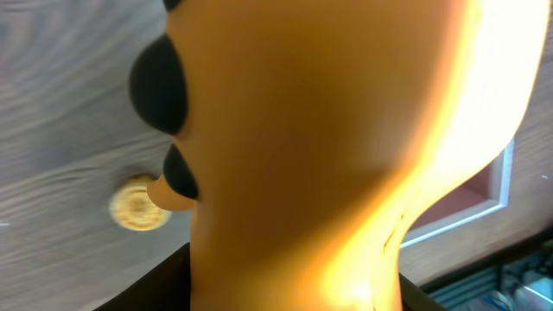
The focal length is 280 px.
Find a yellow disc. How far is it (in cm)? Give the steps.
Position in the image: (137, 206)
Opposite edges: (125, 183), (149, 230)
Size in the image = √((149 − 125)² + (230 − 183)²) = 53 px
Physical size ≈ 5.2 cm
Distance from the camera = focal length × physical size ÷ size in the image = 280 × 5.2 ÷ 53 = 27.5 cm
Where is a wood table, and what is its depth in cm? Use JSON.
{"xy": [61, 104], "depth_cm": 24.6}
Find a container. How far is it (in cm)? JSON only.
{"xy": [488, 206], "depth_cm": 28.5}
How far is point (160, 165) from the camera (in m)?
0.285
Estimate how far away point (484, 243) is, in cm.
44.0
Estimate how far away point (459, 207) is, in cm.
29.7
